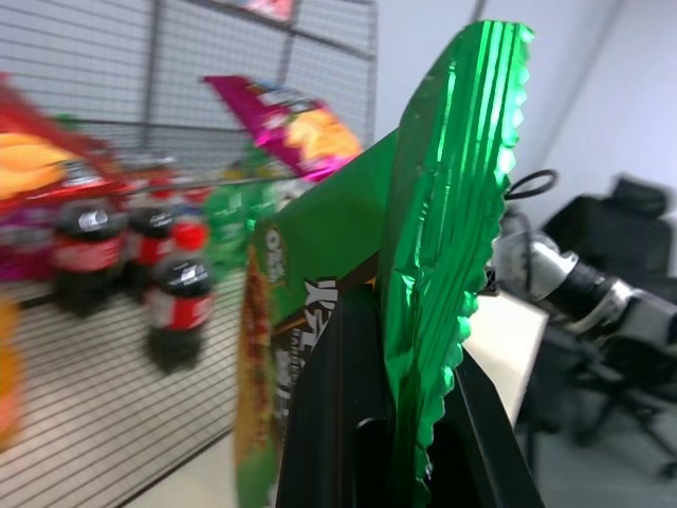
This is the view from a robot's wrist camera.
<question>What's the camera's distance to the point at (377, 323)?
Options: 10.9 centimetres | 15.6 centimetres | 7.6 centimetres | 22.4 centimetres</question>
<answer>7.6 centimetres</answer>
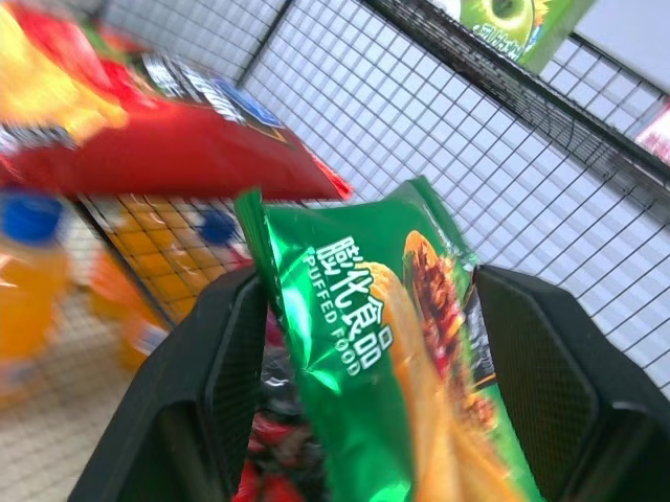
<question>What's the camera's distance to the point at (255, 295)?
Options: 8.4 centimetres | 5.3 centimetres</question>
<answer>8.4 centimetres</answer>
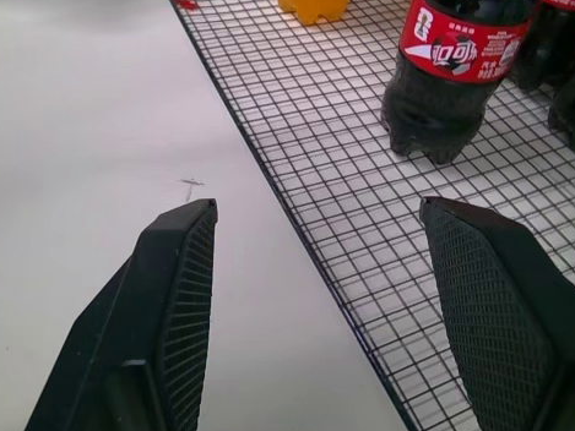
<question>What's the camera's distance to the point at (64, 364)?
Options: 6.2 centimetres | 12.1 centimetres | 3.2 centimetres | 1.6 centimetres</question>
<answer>6.2 centimetres</answer>
